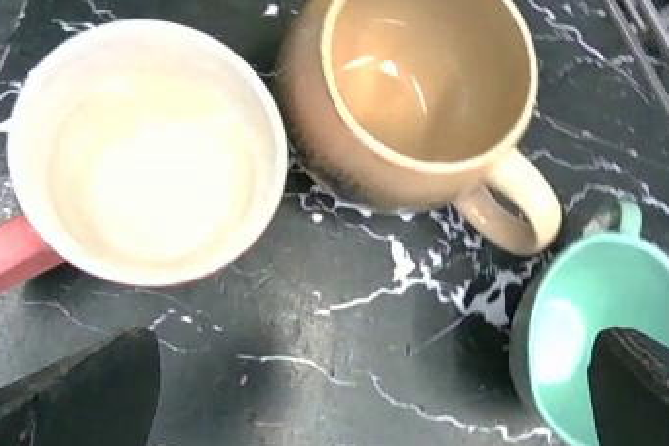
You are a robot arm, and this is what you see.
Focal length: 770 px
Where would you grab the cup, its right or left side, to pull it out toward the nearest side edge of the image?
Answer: left
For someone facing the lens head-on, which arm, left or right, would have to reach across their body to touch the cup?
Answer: left
